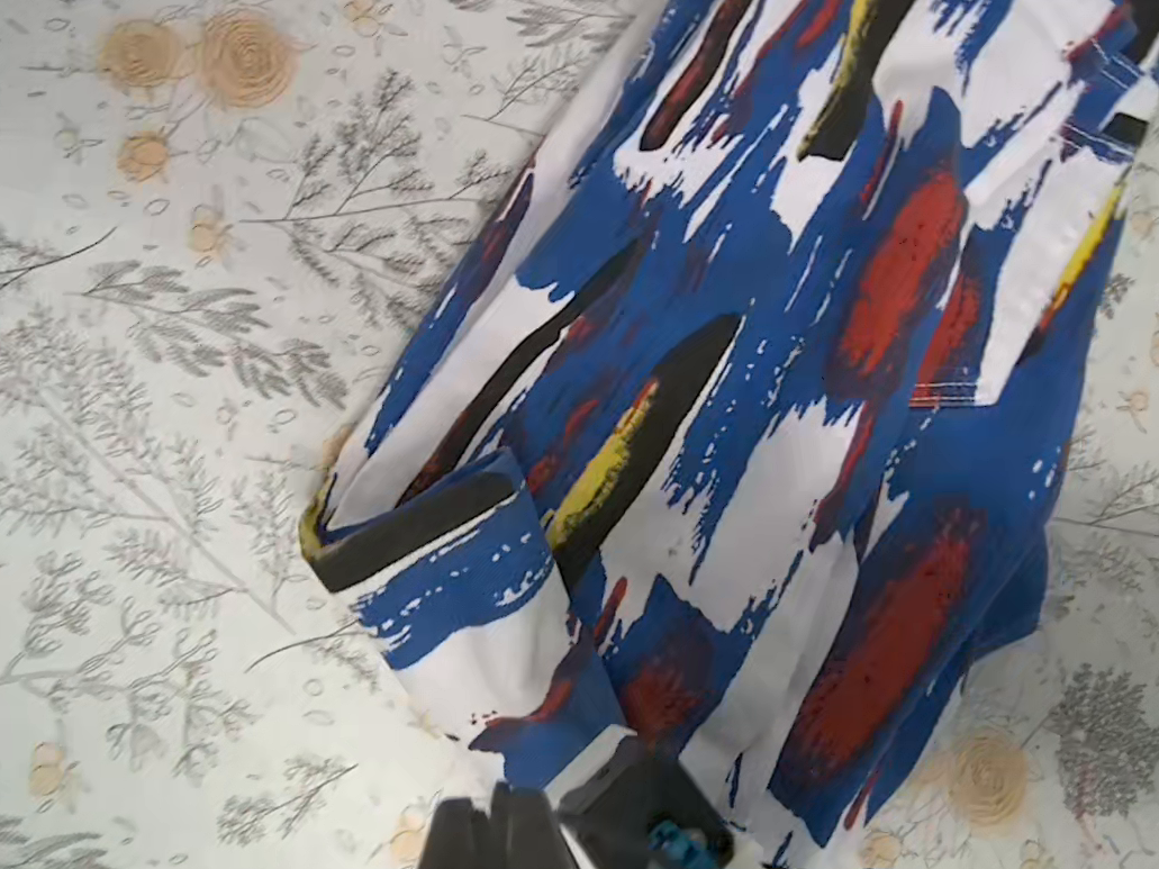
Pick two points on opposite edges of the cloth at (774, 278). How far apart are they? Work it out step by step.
True size ≈ 26.4 cm
Edges: (548, 135), (1062, 460)
Size in pixels = √((1062 − 548)² + (460 − 135)²) = 608 px
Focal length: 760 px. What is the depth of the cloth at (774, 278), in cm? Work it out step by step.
Distance = focal length × true size ÷ size in pixels = 760 × 26.4 ÷ 608 = 33.0 cm
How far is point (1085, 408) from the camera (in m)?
0.350
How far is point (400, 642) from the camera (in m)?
0.255
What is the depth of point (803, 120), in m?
0.321
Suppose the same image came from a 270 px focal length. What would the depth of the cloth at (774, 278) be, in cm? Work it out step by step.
Distance = focal length × true size ÷ size in pixels = 270 × 26.4 ÷ 608 = 11.7 cm
